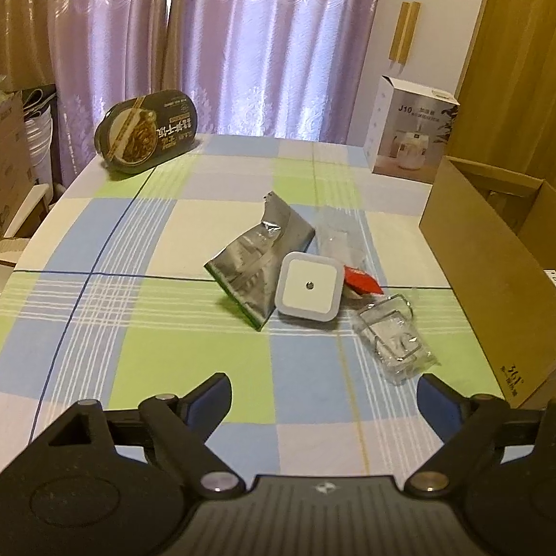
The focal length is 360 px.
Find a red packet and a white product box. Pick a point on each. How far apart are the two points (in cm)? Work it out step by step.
Red packet: pixel (362, 282), depth ≈ 38.3 cm
White product box: pixel (411, 131), depth ≈ 60.6 cm
Difference across the image ≈ 31.3 cm
Depth difference = 60.6 - 38.3 = 22.3 cm
Straight-line distance = √(difference across the image² + depth difference²) = √(31.3² + 22.3²) = 38.4 cm
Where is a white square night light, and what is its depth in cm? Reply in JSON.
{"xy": [311, 290], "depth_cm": 35.7}
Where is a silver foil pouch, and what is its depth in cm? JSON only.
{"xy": [255, 260], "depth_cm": 35.5}
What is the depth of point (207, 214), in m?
0.479
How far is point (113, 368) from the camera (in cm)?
28.3
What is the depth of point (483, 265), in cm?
38.3
